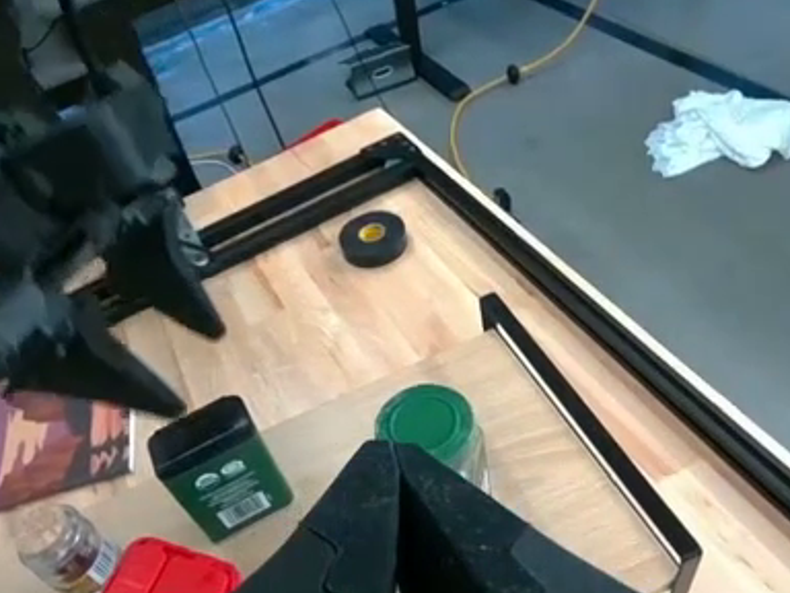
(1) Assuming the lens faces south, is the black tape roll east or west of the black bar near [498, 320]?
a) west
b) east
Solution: b
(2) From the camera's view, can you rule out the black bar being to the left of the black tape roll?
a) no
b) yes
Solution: b
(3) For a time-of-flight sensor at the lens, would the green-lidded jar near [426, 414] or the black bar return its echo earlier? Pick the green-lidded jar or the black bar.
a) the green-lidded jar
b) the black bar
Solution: a
